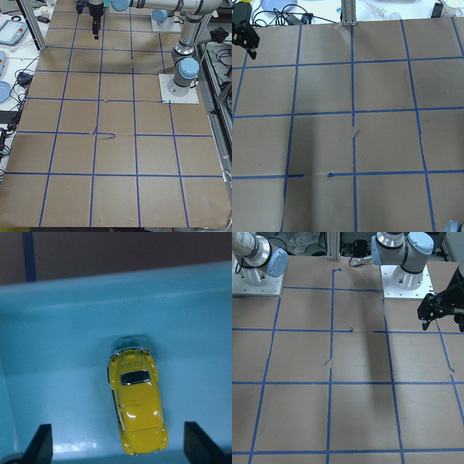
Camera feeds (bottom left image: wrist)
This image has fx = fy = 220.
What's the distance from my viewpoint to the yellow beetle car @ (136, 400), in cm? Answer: About 19.9 cm.
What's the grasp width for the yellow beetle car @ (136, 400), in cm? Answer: About 4.2 cm.
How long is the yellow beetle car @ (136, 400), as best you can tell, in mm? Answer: About 100 mm.
